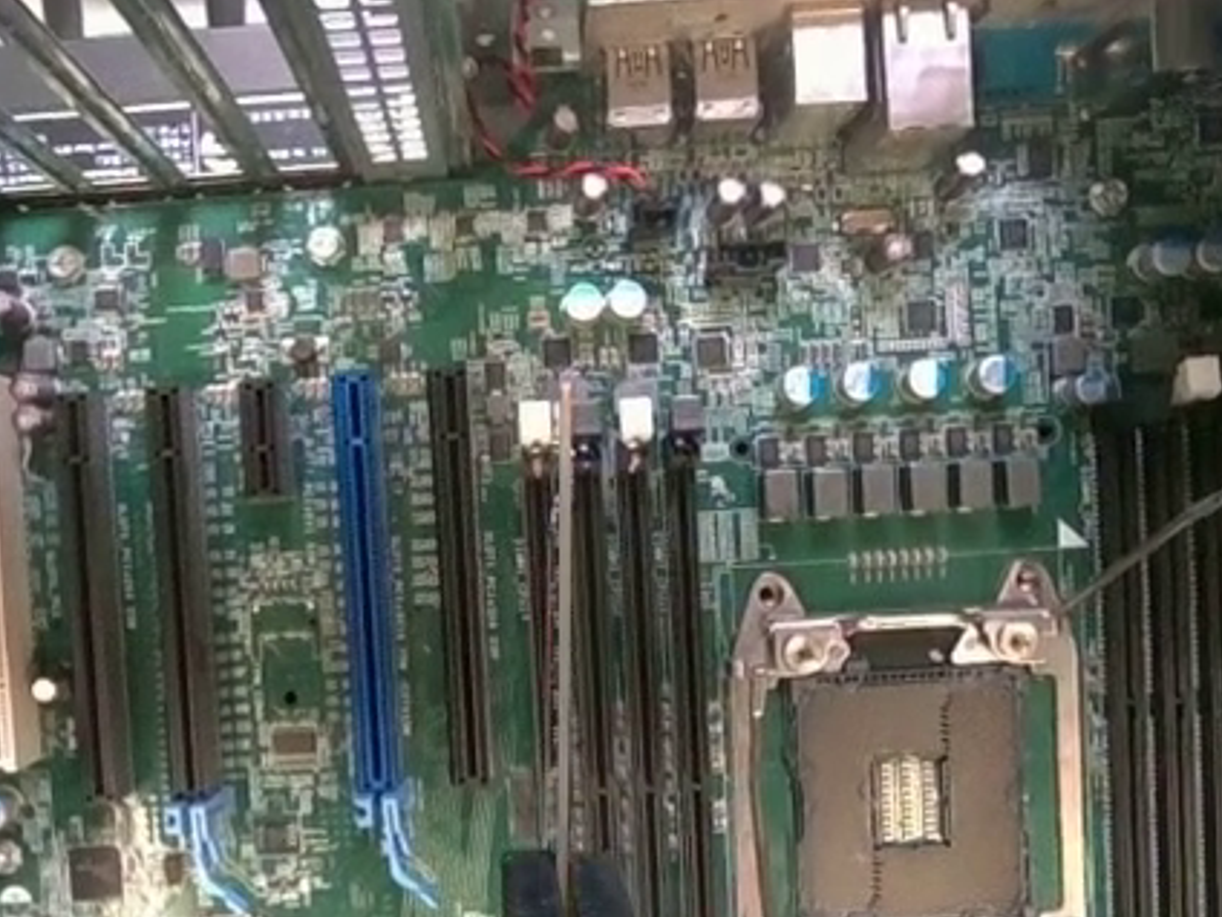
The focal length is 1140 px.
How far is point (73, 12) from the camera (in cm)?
16.6
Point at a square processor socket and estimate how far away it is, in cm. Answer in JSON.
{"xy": [912, 754], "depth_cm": 24.7}
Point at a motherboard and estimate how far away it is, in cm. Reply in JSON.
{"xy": [644, 503], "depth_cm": 24.4}
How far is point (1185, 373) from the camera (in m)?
0.23
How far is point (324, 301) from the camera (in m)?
0.25
